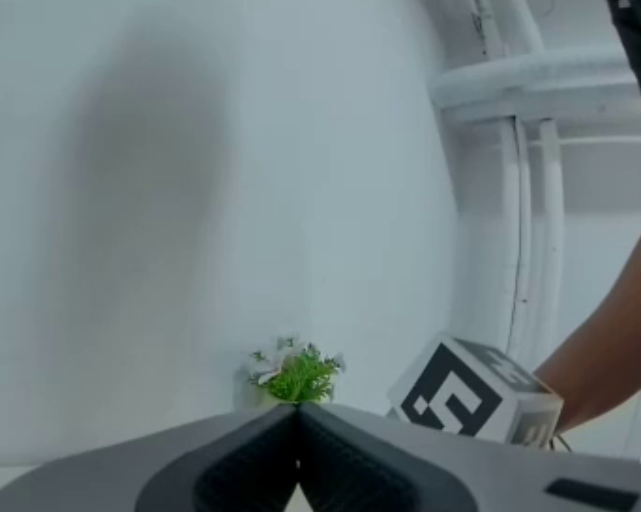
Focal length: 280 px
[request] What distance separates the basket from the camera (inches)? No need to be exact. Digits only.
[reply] can't see any basket
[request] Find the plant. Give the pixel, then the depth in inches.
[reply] 297,374, 19in
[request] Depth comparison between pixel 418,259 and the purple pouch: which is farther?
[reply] not in view
